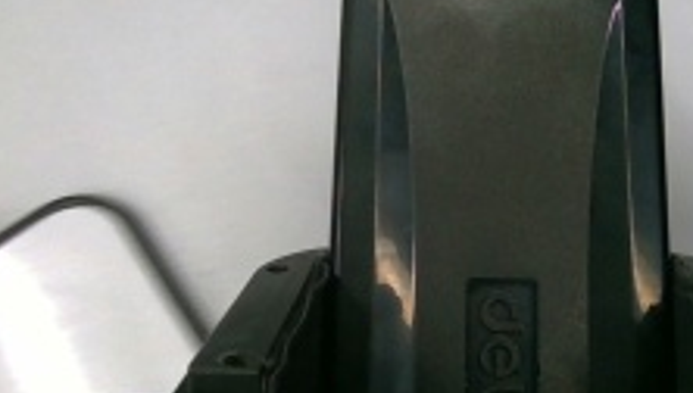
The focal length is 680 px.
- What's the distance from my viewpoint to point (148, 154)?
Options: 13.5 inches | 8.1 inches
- 8.1 inches
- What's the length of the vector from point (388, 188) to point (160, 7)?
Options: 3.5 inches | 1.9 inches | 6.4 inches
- 6.4 inches
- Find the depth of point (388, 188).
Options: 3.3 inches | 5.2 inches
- 3.3 inches
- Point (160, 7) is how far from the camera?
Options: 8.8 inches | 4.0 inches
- 8.8 inches
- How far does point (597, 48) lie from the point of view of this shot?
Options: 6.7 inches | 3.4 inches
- 3.4 inches
